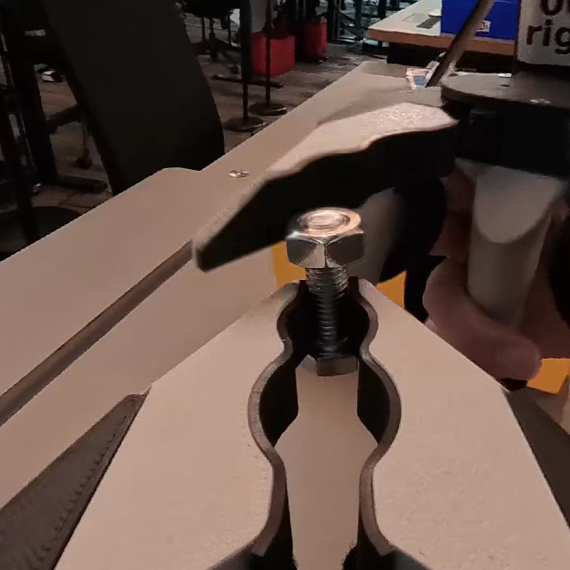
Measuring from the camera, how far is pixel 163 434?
0.088 m

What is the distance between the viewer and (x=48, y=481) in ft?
0.266

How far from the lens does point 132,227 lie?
736 mm

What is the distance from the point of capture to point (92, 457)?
84 millimetres

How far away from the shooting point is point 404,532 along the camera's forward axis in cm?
6.9
